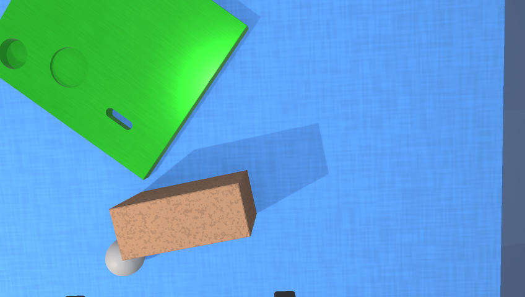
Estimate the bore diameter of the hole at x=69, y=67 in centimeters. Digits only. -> 4.2
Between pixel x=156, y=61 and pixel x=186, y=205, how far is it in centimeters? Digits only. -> 15.2
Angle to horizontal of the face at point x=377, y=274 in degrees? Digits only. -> 0
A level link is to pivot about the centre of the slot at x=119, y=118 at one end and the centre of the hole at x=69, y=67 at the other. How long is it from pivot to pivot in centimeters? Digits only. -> 7.4
